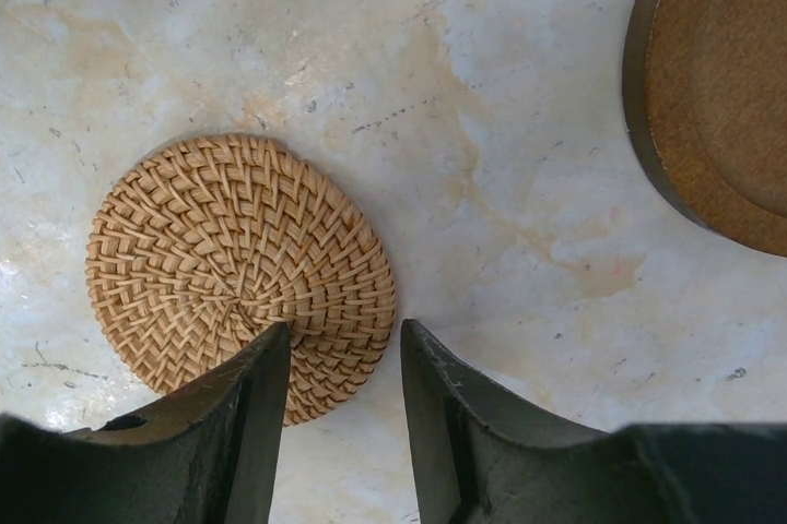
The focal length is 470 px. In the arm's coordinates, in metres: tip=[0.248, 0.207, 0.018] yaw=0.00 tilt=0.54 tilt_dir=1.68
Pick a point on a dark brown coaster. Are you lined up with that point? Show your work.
Dark brown coaster: at (720, 62)
Going straight down, the gripper lands at: (343, 328)
Offset right in the image ≈ 0.090 m
Offset up in the image ≈ 0.078 m
Image right, in the arm's axes = (cos(yaw), sin(yaw)) = (cos(0.00), sin(0.00)) = (1.000, 0.000)
Image up, in the arm's axes = (-sin(yaw), cos(yaw)) = (0.000, 1.000)
Move = offset right × image right + offset up × image up = 0.090 × (1.000, 0.000) + 0.078 × (0.000, 1.000) = (0.090, 0.078) m
Goal = tip + move = (0.248, 0.207) + (0.090, 0.078) = (0.338, 0.285) m
Length of the move = √(0.090² + 0.078²) = 0.119 m
Lined up (within 0.02 m)? 0.119 ≥ 0.02, so no
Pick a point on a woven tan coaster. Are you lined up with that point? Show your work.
Woven tan coaster: at (234, 246)
Going straight down, the gripper lands at: (343, 328)
Offset right in the image ≈ -0.033 m
Offset up in the image ≈ 0.027 m
Image right, in the arm's axes = (cos(yaw), sin(yaw)) = (cos(0.00), sin(0.00)) = (1.000, 0.000)
Image up, in the arm's axes = (-sin(yaw), cos(yaw)) = (0.000, 1.000)
Move = offset right × image right + offset up × image up = -0.033 × (1.000, 0.000) + 0.027 × (0.000, 1.000) = (-0.033, 0.027) m
Goal = tip + move = (0.248, 0.207) + (-0.033, 0.027) = (0.215, 0.234) m
Length of the move = √((-0.033)² + 0.027²) = 0.043 m
Lined up (within 0.02 m)? 0.043 ≥ 0.02, so no
